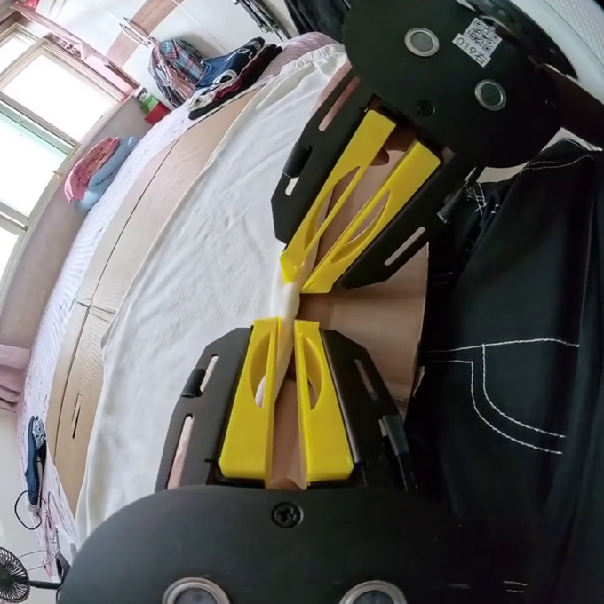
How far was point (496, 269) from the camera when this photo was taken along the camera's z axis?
0.614 ft

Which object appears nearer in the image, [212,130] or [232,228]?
[232,228]

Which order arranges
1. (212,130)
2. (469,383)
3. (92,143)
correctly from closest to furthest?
(469,383) < (212,130) < (92,143)

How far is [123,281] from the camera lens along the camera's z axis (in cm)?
56.6

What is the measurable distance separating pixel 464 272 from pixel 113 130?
12.787 ft

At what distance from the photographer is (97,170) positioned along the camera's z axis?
5.669ft

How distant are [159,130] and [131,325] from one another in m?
1.942

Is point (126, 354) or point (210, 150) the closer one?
point (126, 354)

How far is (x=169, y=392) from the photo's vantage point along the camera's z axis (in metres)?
0.309

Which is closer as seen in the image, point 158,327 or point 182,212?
point 158,327

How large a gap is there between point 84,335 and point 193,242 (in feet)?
1.900

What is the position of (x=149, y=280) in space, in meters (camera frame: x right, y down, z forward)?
(-0.304, -0.048, 0.446)

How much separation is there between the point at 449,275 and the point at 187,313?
348 millimetres

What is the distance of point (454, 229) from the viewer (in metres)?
0.250

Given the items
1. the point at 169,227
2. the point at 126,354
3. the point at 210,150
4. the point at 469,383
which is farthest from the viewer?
the point at 210,150

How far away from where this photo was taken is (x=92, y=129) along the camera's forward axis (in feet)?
6.743

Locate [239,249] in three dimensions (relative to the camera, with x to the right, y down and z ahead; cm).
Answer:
(-8.9, -7.7, 35.2)

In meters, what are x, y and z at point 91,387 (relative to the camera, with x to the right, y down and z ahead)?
(-0.540, 0.213, 0.475)

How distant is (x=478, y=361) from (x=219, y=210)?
0.435 meters

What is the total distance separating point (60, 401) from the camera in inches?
23.19

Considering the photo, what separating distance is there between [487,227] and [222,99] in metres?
1.121

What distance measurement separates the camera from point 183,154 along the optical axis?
29.26 inches

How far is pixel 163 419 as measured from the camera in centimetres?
29.5
